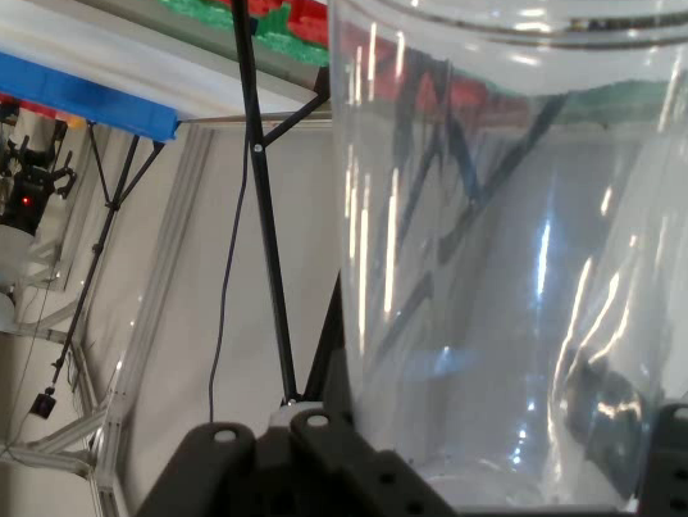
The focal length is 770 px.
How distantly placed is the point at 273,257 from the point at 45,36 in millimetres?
797

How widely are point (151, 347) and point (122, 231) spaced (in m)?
1.107

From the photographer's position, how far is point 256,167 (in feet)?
2.817

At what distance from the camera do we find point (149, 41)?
1169mm

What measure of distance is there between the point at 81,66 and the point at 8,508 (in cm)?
335.9

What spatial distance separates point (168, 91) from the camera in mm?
1650

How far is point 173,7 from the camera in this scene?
1.087 meters

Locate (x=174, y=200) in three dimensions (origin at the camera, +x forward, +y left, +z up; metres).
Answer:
(2.803, 0.616, 0.210)

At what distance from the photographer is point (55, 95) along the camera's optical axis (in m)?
1.936

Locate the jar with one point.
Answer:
[525,221]

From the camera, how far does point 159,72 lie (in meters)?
1.406

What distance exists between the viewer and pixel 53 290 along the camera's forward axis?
531.3cm

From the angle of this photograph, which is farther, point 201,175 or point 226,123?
point 201,175

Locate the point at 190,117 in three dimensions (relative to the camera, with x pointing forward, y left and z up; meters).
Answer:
(2.093, 0.418, 0.384)

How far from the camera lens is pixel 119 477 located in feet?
9.128

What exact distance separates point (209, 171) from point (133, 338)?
70.0 centimetres

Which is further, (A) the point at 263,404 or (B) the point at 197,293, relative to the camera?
(B) the point at 197,293

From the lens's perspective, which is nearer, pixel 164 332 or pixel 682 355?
pixel 682 355
